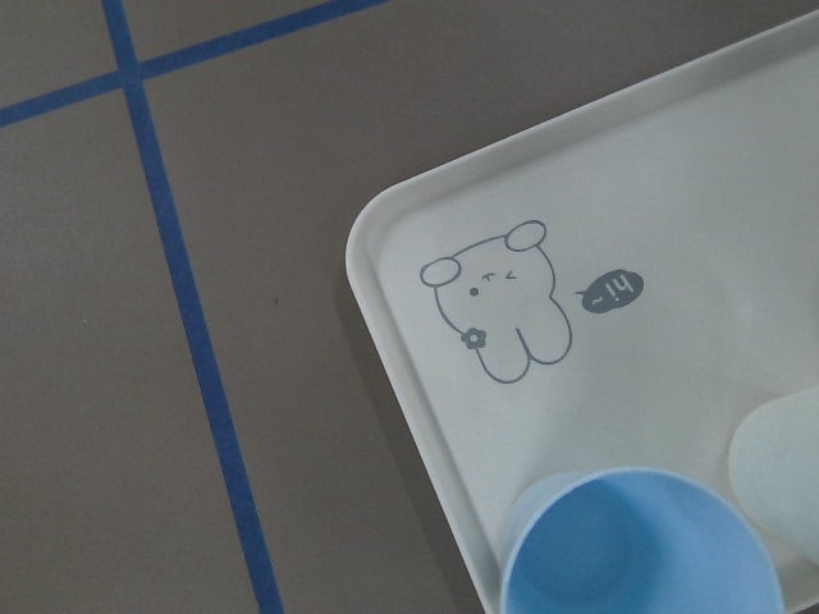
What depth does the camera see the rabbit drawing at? 10.3 inches
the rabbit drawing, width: 1.9 inches
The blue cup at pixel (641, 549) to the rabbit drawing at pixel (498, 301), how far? 4.5 inches
